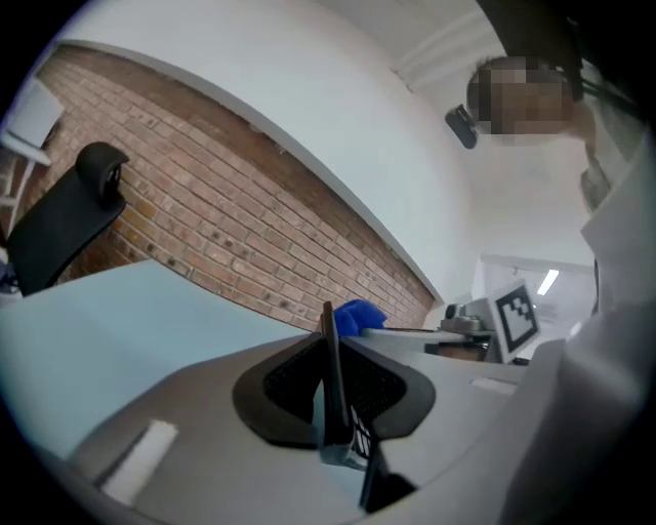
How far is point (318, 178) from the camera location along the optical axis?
710 mm

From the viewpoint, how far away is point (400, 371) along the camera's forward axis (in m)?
0.06

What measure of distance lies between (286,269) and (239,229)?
265mm

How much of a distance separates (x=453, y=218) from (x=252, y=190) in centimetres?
156.2

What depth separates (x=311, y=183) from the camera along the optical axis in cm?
69.7

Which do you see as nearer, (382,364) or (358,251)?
(382,364)

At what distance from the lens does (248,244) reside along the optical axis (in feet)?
1.96

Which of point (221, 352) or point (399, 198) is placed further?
point (399, 198)

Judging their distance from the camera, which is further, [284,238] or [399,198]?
[399,198]

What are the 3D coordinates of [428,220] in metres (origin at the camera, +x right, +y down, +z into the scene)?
(0.706, -0.274, 0.956)

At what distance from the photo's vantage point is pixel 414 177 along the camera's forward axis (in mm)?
845

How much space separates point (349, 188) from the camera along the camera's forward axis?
2.093 ft

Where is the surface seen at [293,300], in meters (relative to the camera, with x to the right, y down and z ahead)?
(-0.163, 0.195, 0.719)

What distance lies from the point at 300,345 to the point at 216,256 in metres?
0.62

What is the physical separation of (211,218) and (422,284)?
1.62m

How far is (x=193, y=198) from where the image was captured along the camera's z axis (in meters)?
0.47

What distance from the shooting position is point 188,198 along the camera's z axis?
0.46m

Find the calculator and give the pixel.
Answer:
(334, 409)
